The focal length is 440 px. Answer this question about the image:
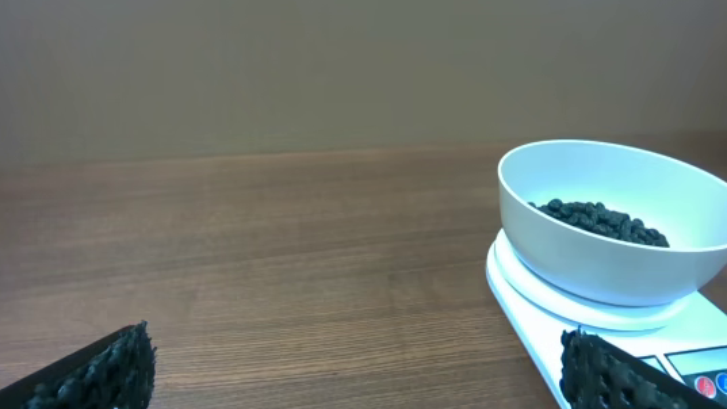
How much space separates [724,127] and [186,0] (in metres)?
0.827

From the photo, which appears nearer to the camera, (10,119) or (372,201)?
(372,201)

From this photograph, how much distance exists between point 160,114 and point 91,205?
14.6cm

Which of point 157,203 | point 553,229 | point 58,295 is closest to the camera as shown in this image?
point 553,229

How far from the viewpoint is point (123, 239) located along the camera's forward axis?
43.5 centimetres

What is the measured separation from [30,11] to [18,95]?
0.105 m

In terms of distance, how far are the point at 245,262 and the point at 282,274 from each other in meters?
0.039

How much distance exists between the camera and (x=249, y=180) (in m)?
0.543

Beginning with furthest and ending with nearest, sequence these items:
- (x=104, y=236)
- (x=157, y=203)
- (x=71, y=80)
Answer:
(x=71, y=80), (x=157, y=203), (x=104, y=236)

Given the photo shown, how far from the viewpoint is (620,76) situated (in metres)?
0.629

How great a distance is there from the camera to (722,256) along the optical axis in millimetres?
253

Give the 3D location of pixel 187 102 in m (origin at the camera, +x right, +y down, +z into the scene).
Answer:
(-0.227, -0.132, 0.566)

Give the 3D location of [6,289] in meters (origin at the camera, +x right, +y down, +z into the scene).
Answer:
(-0.300, 0.071, 0.369)

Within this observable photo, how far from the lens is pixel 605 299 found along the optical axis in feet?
0.934

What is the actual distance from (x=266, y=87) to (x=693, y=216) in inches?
18.79

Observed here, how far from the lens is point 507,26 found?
1.872 ft

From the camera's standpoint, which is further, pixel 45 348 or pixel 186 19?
pixel 186 19

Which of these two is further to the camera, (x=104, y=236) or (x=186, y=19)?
(x=186, y=19)

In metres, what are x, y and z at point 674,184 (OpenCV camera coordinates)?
(0.254, -0.016, 0.352)

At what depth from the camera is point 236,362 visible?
0.307m

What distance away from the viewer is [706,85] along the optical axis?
657mm

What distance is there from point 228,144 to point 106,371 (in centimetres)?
55.0

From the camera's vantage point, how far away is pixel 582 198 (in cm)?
39.9
